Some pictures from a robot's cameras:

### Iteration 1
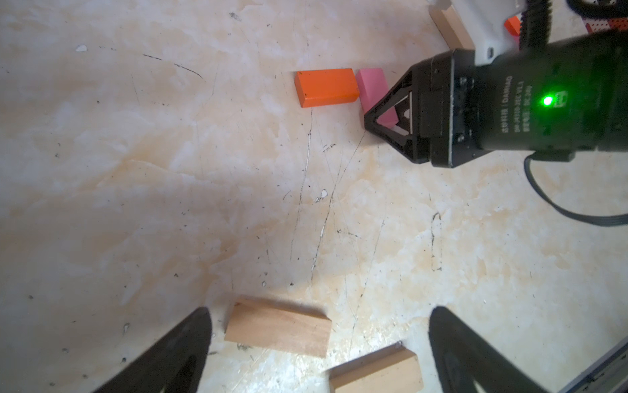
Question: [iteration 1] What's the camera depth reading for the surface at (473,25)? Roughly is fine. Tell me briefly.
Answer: Looks like 0.14 meters.


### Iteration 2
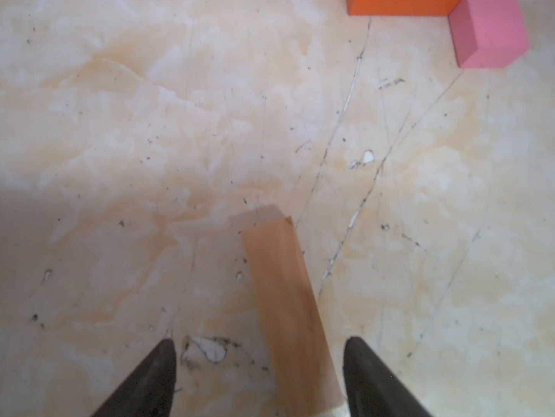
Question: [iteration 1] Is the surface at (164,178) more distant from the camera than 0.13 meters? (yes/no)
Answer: Yes


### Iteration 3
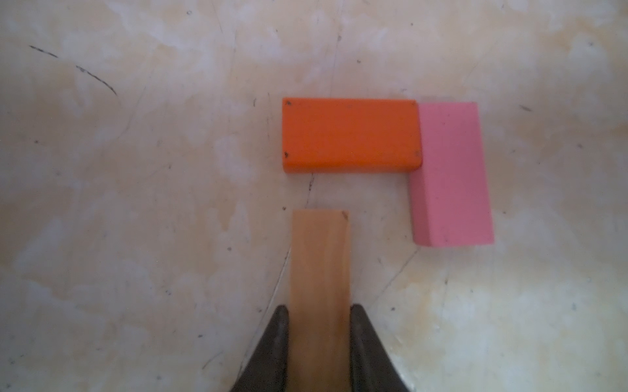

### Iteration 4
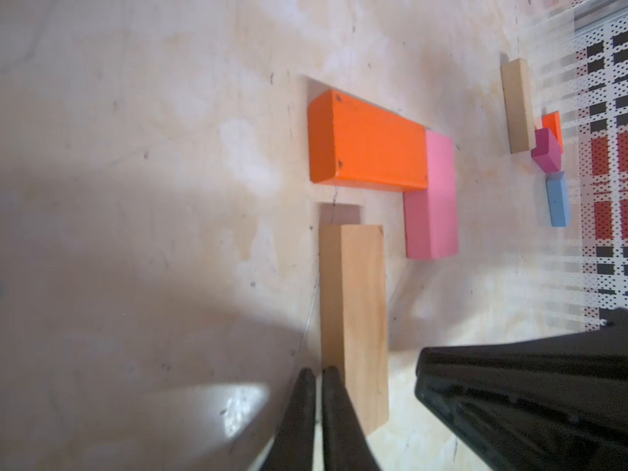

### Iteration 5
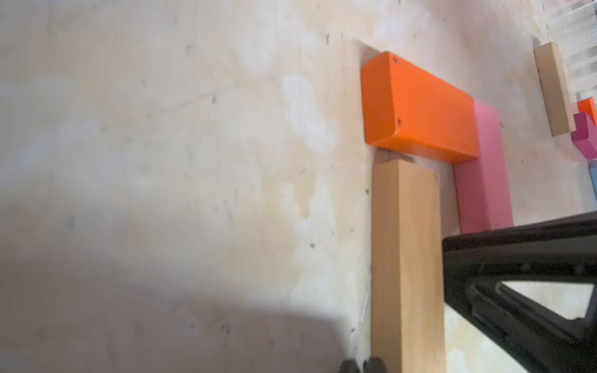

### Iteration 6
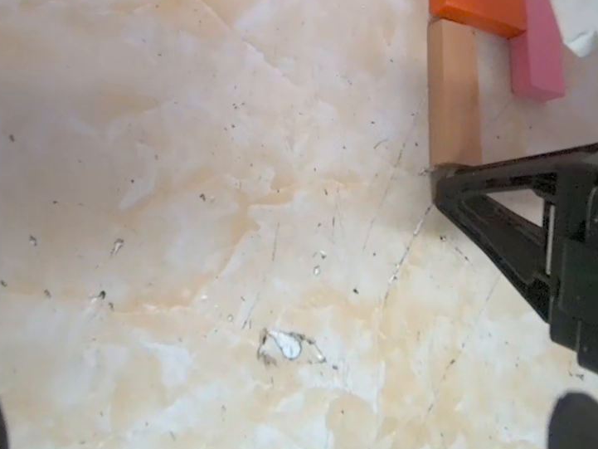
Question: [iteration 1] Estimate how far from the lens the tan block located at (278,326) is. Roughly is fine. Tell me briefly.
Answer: About 0.17 meters.

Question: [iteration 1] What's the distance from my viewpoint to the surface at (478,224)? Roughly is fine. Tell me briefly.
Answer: Roughly 0.25 meters.

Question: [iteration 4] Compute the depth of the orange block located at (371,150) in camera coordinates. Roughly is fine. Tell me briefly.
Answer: Around 0.10 meters.

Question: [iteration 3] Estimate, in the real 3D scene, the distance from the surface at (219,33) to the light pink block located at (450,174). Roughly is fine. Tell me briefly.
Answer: My estimate is 0.13 meters.

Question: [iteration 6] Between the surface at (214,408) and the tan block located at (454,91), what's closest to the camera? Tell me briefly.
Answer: Closer: the surface at (214,408)

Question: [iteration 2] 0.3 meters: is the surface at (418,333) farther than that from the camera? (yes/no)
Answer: No

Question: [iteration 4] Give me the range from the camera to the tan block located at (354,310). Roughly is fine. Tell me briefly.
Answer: Estimated at 0.10 meters.

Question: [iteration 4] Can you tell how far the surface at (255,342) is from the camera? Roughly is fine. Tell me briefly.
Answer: Estimated at 0.09 meters.

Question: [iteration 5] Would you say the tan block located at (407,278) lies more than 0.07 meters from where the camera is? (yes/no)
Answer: Yes

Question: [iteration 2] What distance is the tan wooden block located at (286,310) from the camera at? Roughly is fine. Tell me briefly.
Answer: 0.11 meters or so.

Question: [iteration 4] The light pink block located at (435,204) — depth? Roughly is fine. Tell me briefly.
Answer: 0.13 meters.

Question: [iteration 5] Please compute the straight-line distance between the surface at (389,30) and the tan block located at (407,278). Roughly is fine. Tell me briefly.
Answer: Roughly 0.10 meters.

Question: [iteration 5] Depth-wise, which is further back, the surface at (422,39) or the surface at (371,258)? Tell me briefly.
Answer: That would be the surface at (422,39).

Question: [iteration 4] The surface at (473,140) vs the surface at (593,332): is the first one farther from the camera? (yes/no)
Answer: Yes

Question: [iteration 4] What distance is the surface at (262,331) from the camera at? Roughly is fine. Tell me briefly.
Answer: Its depth is about 0.09 meters.

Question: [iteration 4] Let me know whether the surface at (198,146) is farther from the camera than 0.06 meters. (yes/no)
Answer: Yes

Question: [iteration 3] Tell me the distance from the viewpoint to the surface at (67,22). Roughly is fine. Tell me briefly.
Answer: 0.11 meters from the camera.

